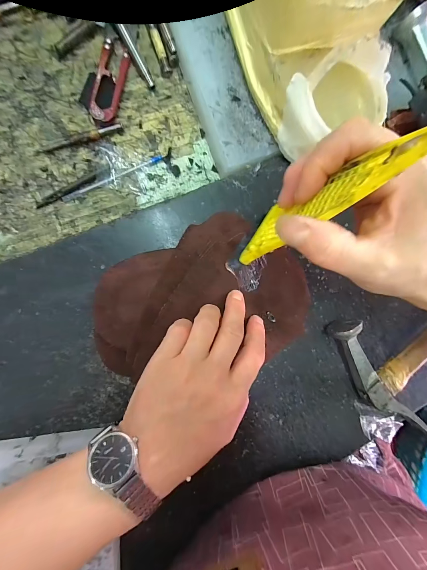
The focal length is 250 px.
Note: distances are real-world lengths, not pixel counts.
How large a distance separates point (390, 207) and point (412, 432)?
644 millimetres

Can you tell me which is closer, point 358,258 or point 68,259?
point 358,258

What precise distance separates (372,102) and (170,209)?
0.639ft

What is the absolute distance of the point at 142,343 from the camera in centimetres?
20.6

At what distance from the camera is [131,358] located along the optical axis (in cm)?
20.7

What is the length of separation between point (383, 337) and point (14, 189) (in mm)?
384

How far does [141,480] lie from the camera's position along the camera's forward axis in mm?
150

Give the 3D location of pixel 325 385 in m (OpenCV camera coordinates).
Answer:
(0.114, 0.102, 0.253)

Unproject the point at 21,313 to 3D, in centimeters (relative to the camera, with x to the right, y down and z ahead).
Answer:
(-15.2, 2.2, 19.9)

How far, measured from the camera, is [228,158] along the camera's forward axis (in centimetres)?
22.9

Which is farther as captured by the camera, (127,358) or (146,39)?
(146,39)

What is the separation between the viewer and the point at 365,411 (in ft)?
0.84

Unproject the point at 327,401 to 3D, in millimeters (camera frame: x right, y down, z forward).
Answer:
(116, 118, 253)

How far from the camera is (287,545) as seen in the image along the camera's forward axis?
172 mm

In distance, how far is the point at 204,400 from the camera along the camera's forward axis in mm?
163

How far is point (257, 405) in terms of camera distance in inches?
9.43

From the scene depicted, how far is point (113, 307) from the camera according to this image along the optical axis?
0.681 feet

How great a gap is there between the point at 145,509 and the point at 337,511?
139 mm

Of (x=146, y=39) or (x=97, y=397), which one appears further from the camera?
(x=146, y=39)

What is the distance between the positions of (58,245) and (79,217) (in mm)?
43

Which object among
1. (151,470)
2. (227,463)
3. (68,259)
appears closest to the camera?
(151,470)

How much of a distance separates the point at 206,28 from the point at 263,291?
0.24 meters

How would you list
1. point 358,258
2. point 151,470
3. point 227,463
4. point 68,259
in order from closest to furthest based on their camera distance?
point 358,258
point 151,470
point 68,259
point 227,463
